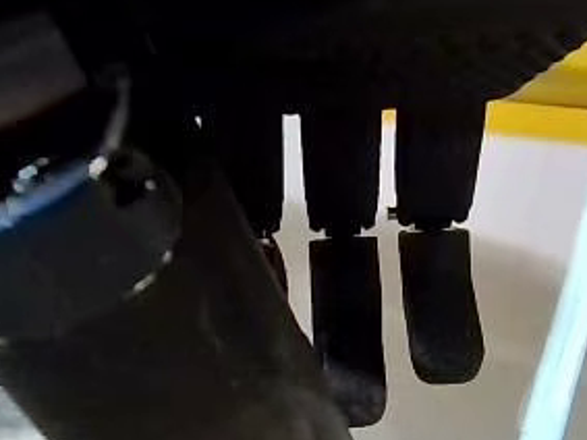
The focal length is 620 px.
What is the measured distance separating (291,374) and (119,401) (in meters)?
0.023

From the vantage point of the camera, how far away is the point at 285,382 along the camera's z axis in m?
0.079

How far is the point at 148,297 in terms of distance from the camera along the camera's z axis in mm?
65

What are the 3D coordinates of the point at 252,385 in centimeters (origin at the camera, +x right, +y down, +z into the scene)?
(-0.5, 2.1, 7.6)

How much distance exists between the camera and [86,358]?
0.065 m

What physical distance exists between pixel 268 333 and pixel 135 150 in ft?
0.091

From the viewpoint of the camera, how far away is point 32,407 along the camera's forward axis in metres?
0.068

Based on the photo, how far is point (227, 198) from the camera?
6.7cm

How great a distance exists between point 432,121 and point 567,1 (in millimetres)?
61

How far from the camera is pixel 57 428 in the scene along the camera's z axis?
69 millimetres

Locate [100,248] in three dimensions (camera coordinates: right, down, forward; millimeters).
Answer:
(-19, 3, 63)

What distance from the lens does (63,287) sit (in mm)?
61

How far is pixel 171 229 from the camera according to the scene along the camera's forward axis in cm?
6.3

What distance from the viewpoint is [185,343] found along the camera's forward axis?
0.228 ft

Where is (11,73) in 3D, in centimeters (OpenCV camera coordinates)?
(-2.6, -1.3, 5.9)
